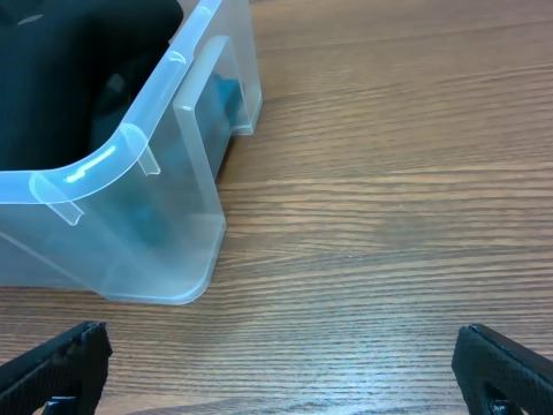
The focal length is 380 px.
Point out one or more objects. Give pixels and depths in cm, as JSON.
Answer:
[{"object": "black cloth", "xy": [20, 80], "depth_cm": 21.9}]

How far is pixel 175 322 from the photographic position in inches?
9.50

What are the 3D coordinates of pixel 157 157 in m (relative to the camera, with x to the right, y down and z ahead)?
(-0.062, -0.026, 0.194)

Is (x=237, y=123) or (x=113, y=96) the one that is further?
(x=237, y=123)

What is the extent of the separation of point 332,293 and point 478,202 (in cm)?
12.1

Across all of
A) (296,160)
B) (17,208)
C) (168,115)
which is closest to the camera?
(17,208)

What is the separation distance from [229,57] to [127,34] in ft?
0.246

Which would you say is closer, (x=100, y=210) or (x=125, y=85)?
(x=100, y=210)

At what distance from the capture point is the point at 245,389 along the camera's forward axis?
20.7cm

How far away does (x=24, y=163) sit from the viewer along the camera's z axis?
202 millimetres

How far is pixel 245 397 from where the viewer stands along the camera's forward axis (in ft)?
0.670

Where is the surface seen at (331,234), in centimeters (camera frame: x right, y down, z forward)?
(3.8, 1.9, 26.1)

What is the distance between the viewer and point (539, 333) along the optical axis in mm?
195

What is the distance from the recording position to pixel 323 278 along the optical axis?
0.241 m

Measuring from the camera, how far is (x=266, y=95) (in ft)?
1.272

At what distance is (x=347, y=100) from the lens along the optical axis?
35.6 centimetres

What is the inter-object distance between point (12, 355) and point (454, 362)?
275 mm

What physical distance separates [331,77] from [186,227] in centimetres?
24.0
